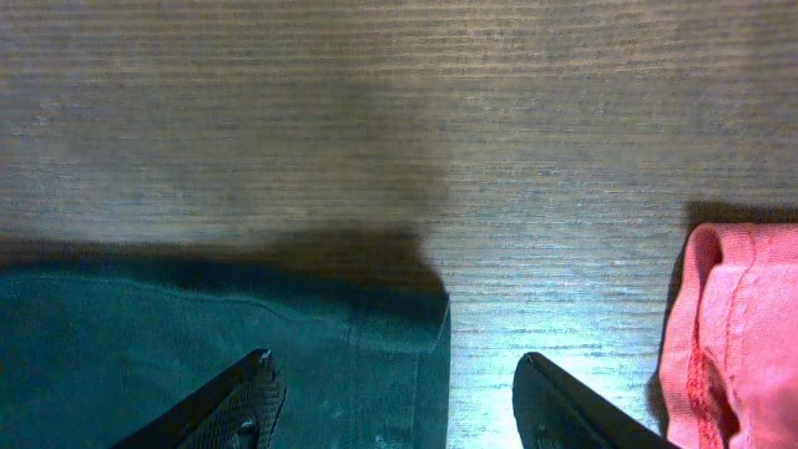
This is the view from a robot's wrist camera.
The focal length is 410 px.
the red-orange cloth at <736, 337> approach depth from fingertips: 1.3 in.
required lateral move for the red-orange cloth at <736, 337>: Right.
